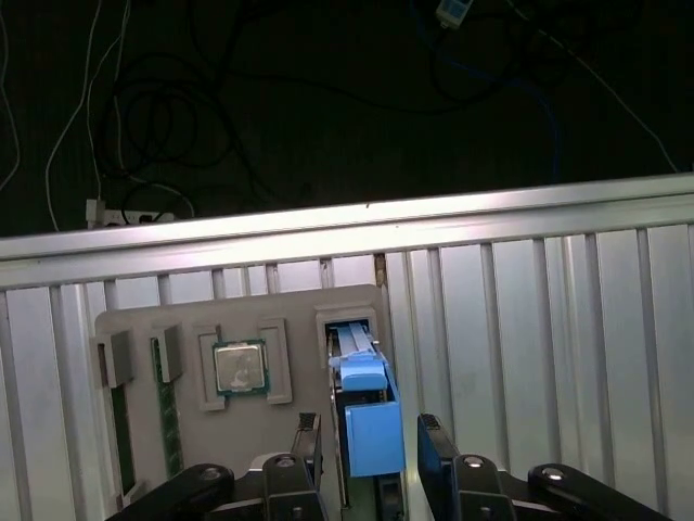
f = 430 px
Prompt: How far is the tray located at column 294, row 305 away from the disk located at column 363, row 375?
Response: approximately 15.2 cm

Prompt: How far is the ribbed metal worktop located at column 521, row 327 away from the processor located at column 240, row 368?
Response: approximately 20.8 cm

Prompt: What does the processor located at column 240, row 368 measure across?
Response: approximately 3.5 cm

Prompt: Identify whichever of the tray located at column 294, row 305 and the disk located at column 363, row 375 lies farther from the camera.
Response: the tray

